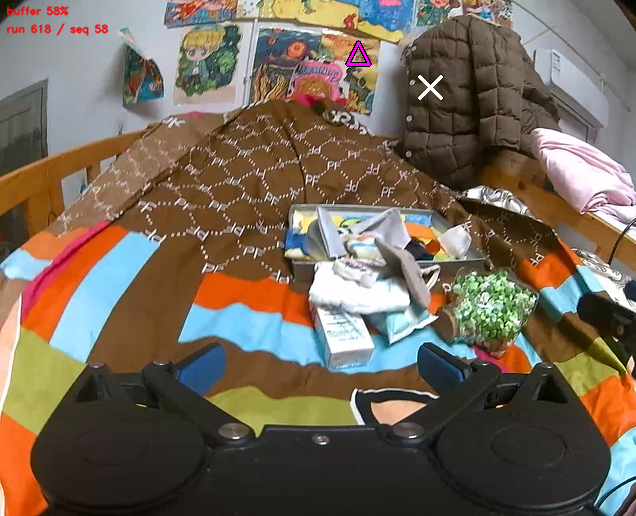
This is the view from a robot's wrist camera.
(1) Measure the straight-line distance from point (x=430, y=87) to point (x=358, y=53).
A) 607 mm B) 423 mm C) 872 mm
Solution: B) 423 mm
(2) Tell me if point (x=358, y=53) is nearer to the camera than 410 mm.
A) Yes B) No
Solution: B) No
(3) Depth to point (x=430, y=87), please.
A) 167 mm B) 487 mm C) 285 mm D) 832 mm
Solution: D) 832 mm
